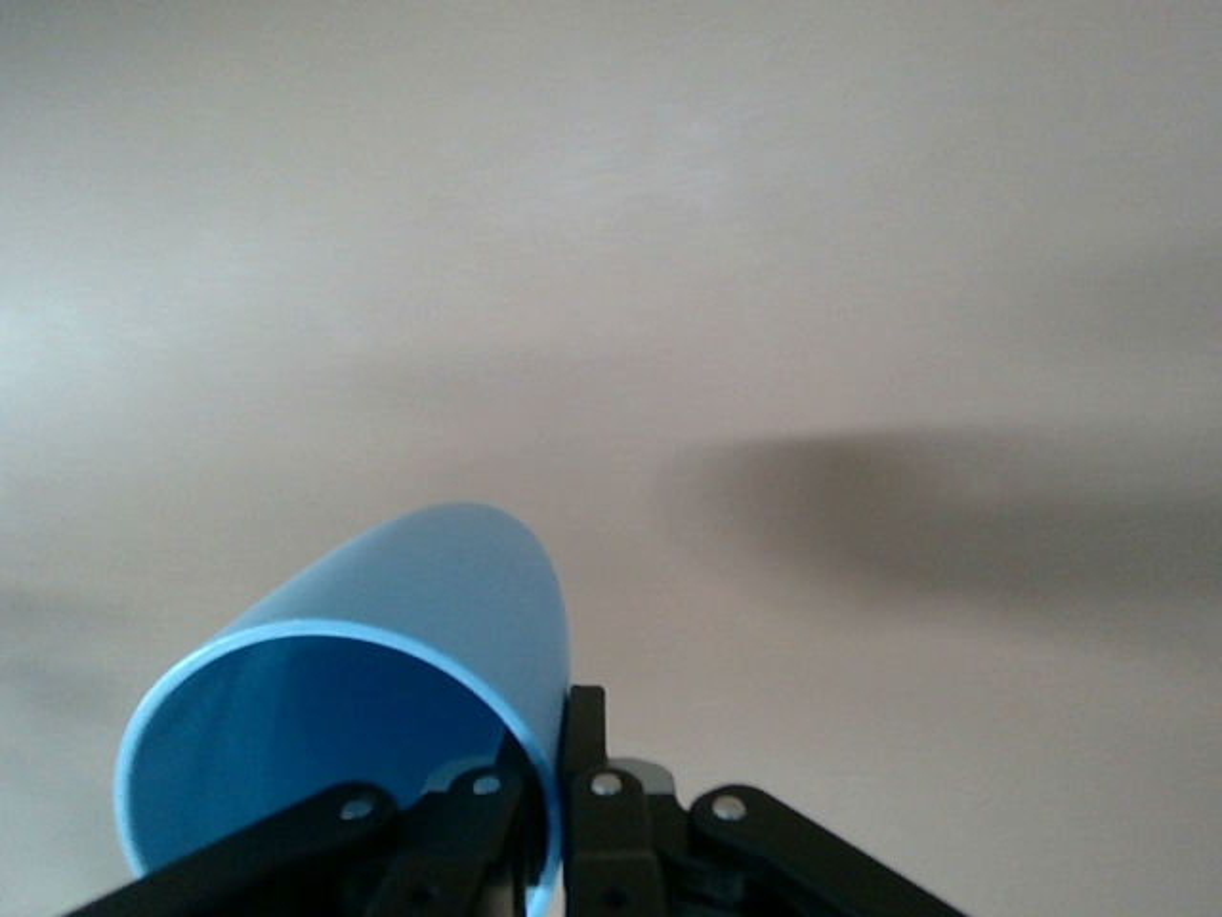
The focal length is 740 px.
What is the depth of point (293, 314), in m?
0.42
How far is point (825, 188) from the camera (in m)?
0.27
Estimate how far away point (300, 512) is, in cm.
46.6
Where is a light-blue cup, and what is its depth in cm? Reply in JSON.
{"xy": [388, 669], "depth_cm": 20.6}
